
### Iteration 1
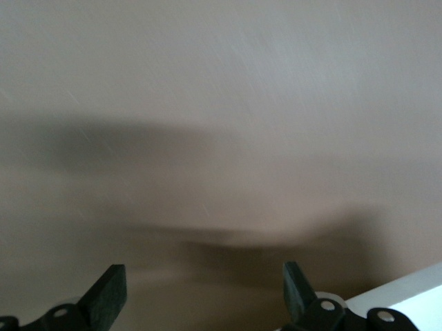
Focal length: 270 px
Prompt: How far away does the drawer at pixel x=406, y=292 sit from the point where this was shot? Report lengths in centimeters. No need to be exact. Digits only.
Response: 15

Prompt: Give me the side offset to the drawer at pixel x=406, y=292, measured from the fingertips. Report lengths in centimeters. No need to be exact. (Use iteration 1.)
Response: 11 to the right


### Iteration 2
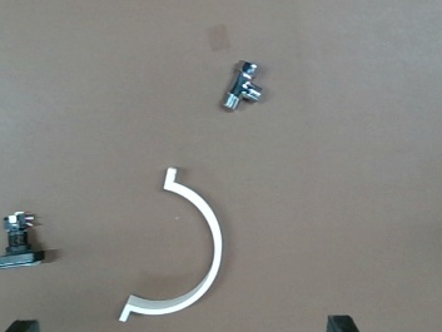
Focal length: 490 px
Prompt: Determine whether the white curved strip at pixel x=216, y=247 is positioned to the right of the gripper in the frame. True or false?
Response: true

